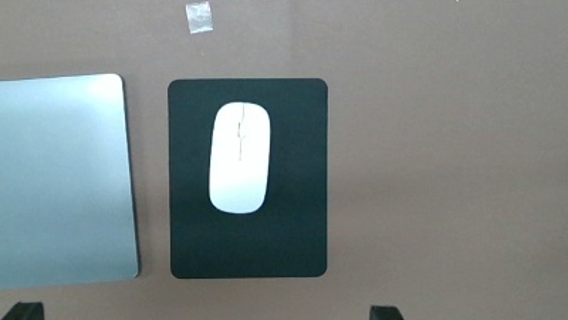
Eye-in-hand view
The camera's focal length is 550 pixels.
Prompt: The direction from the mouse near [240, 140] to the small pale scrap near [199, 14] in the image: down or up?
Response: Up

Prompt: I need to know whether the mouse near [240, 140] is too wide for fingers that open to 2 centimetres. Is it?
Response: Yes

